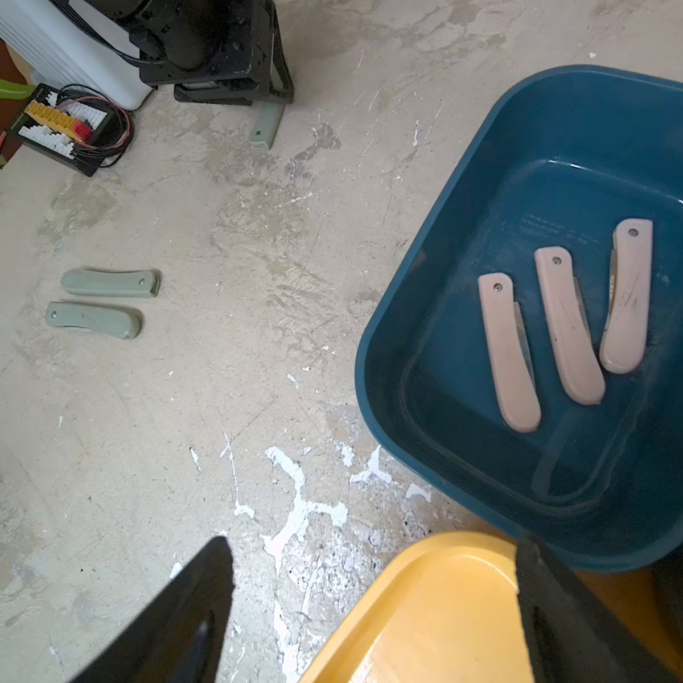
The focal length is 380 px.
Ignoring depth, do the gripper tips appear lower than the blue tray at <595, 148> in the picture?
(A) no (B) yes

(B)

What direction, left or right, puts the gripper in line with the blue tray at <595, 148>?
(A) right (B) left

(A)

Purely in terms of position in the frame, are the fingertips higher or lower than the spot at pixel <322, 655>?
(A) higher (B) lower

(A)

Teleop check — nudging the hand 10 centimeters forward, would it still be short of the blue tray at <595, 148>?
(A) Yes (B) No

(A)

